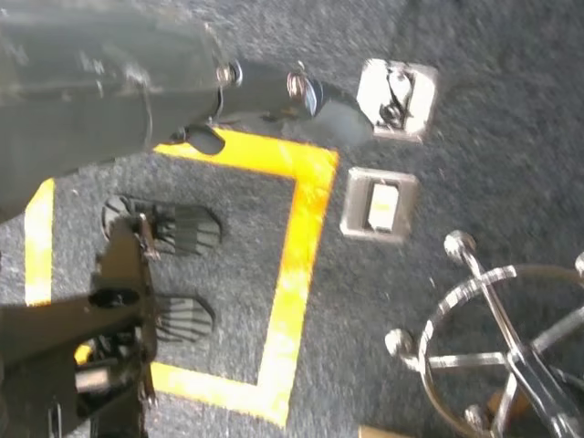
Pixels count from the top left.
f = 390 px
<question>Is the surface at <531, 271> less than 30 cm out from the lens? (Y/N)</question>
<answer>N</answer>
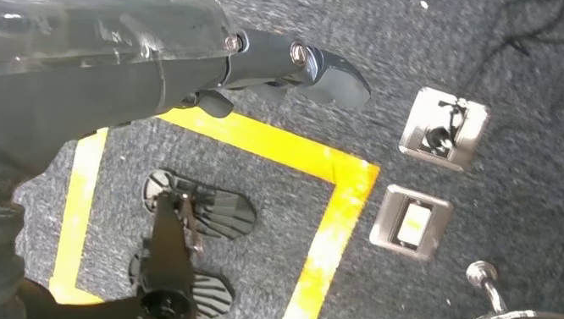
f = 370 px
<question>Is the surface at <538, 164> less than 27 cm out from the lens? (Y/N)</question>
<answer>N</answer>
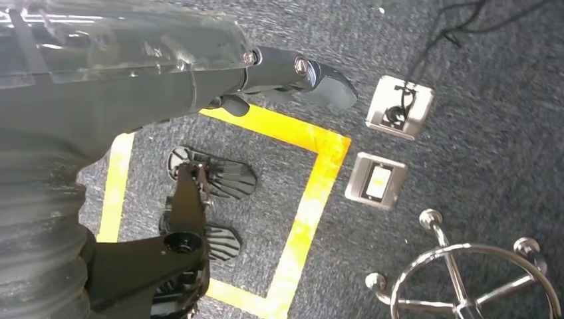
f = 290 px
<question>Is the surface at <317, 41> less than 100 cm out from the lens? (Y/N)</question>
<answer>Y</answer>
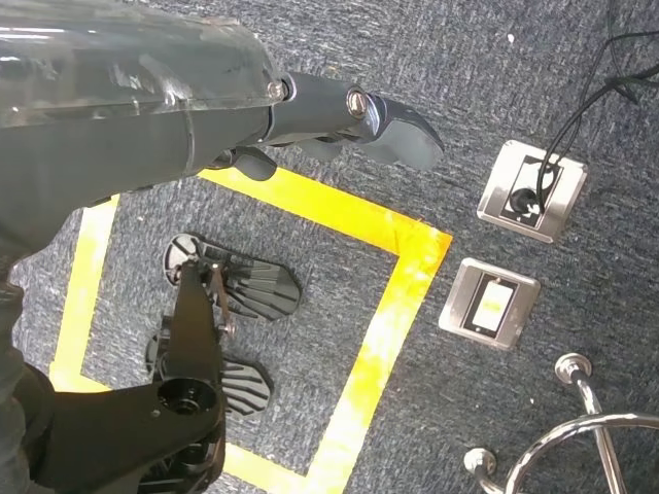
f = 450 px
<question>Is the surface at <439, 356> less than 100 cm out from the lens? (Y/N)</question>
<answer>Y</answer>
